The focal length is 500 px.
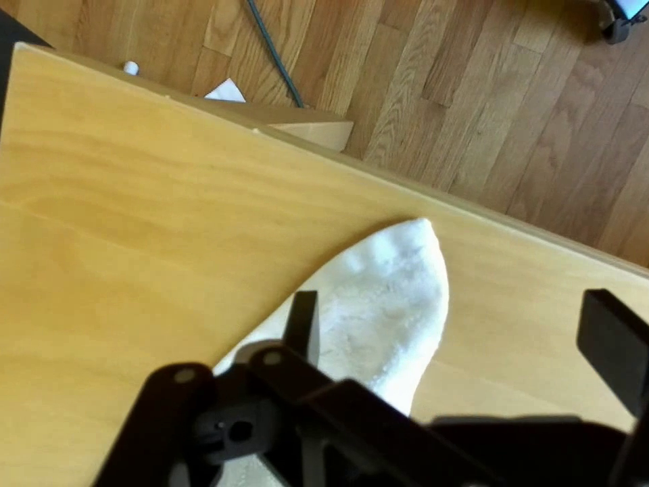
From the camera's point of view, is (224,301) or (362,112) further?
(362,112)

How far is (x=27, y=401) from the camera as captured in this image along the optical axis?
0.794ft

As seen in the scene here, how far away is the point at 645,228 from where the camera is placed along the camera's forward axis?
86.0cm

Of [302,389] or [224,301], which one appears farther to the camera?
[224,301]

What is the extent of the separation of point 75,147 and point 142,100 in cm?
3.5

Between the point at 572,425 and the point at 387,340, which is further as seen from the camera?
the point at 387,340

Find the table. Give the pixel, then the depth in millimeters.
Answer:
(126, 169), 202 millimeters

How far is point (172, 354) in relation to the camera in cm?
22.5

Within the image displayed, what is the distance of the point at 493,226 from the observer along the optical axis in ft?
0.607

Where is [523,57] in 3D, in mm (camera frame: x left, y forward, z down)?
(-342, 834, -319)

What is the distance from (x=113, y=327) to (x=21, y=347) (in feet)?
0.150

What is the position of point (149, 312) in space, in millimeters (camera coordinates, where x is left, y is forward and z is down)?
(75, 219, 30)

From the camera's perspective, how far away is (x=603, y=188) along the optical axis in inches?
33.72

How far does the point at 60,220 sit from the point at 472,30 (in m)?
0.808

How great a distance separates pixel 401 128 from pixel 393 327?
2.496 ft

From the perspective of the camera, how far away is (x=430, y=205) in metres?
0.187

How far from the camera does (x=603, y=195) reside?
859mm

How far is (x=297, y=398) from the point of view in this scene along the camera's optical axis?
3.91 inches
